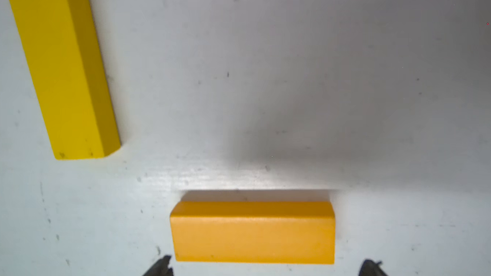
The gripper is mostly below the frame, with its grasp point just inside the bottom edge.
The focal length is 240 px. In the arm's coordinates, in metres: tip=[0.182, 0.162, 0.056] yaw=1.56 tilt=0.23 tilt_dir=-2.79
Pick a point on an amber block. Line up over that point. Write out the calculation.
Amber block: at (252, 232)
Spot straight below the gripper: (263, 221)
Offset right in the image ~ -0.006 m
Offset up in the image ~ -0.006 m
Image right, in the arm's axes = (cos(yaw), sin(yaw)) = (cos(1.56), sin(1.56)) = (0.011, 1.000)
Image up, in the arm's axes = (-sin(yaw), cos(yaw)) = (-1.000, 0.011)
Move = offset right * image right + offset up * image up = -0.006 * (0.011, 1.000) + (-0.006) * (-1.000, 0.011) = (0.006, -0.006) m
Target = tip + move = (0.182, 0.162) + (0.006, -0.006) = (0.188, 0.156) m
Distance to move = sqrt(0.006**2 + (-0.006)**2) = 0.008 m
Already lined up (within 0.02 m)? 0.008 < 0.02, so yes
